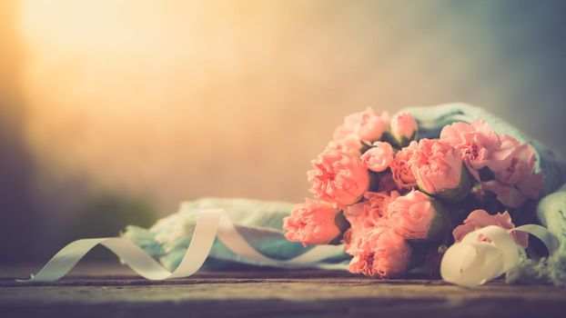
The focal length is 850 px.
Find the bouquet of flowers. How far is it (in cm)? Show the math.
Location: (412, 192)
Edges: (285, 219), (541, 173)
Span in pixels = √((541 - 285)² + (219 - 173)²) = 260 px
Physical span ≈ 17.3 cm
Distance = focal length × physical span / span in pixels = 850 × 17.3 / 260 = 56.6 cm
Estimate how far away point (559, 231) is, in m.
0.550
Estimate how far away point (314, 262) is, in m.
0.737
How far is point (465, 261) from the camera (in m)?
0.503
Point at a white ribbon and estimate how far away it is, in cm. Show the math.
Location: (189, 258)
Edges: (25, 280), (342, 247)
Span in pixels = √((342 - 25)² + (280 - 247)²) = 319 px
Physical span ≈ 23.6 cm
Distance = focal length × physical span / span in pixels = 850 × 23.6 / 319 = 62.9 cm
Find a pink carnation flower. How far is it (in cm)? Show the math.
Location: (486, 221)
Edges: (458, 225), (528, 235)
Span in pixels = √((528 - 458)² + (235 - 225)²) = 71 px
Physical span ≈ 4.6 cm
Distance = focal length × physical span / span in pixels = 850 × 4.6 / 71 = 55.1 cm
